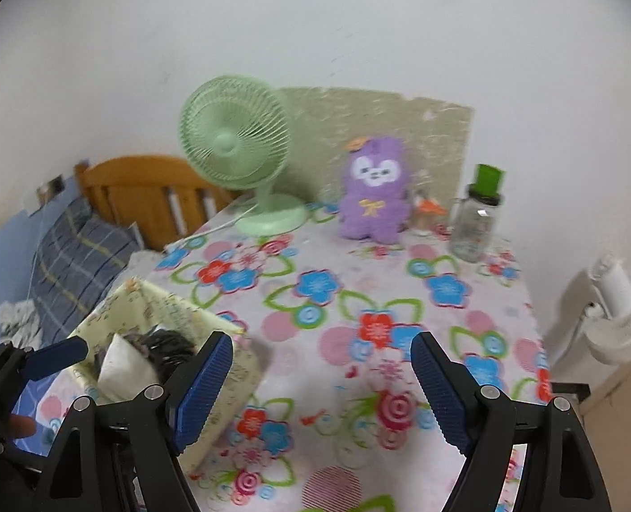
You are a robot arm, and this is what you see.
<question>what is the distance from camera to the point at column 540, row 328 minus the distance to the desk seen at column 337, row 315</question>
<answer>About 26.2 centimeters.</answer>
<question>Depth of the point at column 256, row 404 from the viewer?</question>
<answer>About 28.1 centimeters.</answer>
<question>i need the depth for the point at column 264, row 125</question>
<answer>About 40.0 centimeters.</answer>
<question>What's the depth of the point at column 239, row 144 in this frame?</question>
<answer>About 41.3 centimeters.</answer>
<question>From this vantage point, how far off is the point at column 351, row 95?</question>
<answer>About 51.5 centimeters.</answer>
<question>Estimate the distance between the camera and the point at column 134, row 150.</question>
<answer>About 78.4 centimeters.</answer>
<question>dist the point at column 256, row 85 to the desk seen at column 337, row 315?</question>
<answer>About 37.7 centimeters.</answer>
